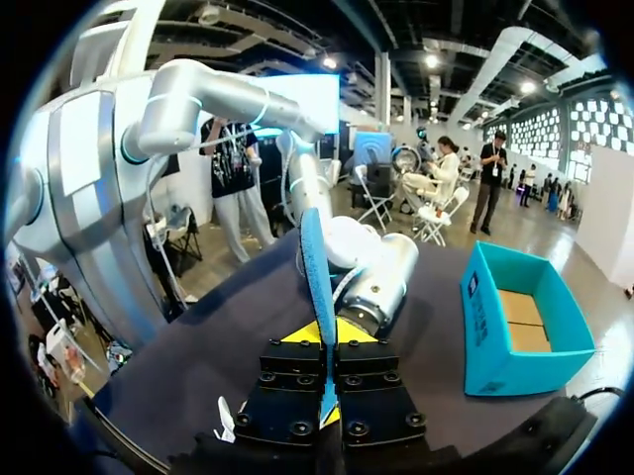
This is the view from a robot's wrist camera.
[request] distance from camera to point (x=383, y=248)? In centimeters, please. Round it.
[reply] 40 cm.
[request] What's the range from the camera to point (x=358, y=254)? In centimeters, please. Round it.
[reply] 38 cm.
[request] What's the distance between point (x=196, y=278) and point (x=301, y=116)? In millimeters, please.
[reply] 1891 mm.
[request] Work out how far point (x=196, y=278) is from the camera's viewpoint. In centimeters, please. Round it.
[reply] 173 cm.
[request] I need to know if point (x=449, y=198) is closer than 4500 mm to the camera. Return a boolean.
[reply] True
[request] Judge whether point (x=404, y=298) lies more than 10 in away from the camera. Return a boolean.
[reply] True
